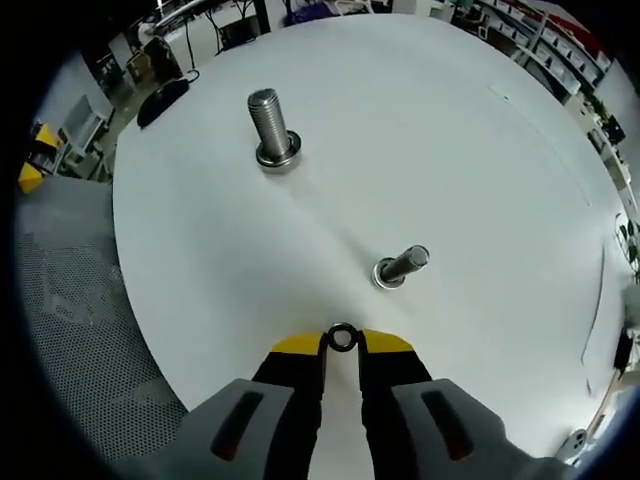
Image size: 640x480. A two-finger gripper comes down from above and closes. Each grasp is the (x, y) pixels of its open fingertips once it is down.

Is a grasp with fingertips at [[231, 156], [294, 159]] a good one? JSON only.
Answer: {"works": false, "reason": "misses"}

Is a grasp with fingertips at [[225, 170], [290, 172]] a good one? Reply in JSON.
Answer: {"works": false, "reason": "misses"}

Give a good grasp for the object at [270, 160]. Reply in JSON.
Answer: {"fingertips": [[239, 137], [307, 124]]}

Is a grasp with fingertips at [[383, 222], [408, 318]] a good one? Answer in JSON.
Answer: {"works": true}

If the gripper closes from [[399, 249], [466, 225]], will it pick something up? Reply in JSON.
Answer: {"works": false, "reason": "finger_hits_object"}

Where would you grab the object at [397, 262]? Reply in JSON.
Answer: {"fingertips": [[353, 286], [436, 253]]}

